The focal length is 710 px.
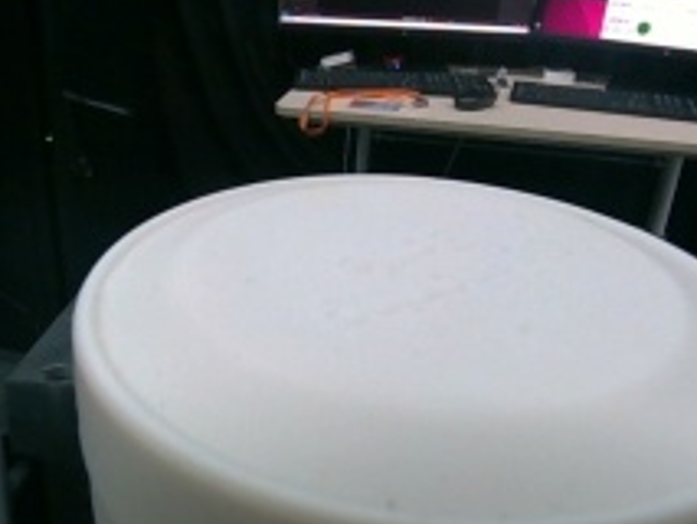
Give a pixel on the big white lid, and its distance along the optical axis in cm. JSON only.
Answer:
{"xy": [436, 355], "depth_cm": 7.2}

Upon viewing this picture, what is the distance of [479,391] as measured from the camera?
6.8 cm

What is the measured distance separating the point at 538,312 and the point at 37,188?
1615 millimetres

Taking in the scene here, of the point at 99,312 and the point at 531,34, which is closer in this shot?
the point at 99,312

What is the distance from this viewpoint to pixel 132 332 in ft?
0.237

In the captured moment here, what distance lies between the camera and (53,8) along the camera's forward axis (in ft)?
4.579

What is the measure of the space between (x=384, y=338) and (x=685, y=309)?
3.5 cm

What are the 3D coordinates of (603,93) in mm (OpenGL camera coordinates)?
(533, 354, -1521)

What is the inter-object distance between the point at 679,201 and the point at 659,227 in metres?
0.319

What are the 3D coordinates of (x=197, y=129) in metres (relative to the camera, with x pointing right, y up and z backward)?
(-0.461, 0.403, -2.138)

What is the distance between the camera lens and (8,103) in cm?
144.5

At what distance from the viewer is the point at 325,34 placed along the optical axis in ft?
5.707

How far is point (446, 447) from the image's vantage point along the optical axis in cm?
6.1

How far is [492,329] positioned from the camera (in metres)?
0.076

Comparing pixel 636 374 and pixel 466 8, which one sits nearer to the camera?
pixel 636 374

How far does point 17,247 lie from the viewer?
1.593 m

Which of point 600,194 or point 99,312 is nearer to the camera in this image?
point 99,312
